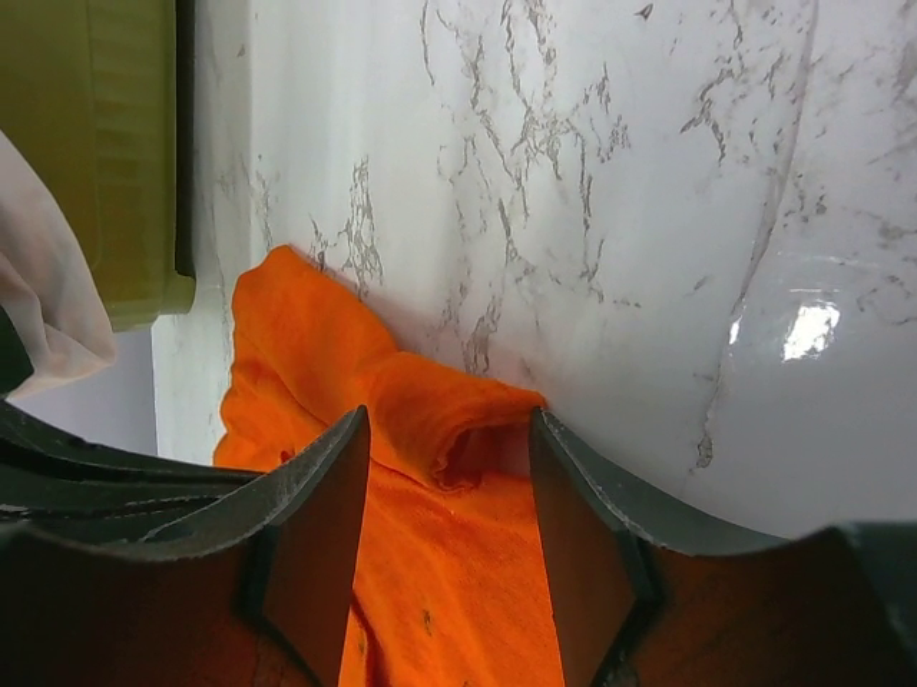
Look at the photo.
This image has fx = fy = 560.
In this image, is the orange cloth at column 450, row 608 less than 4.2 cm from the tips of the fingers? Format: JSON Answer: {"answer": false}
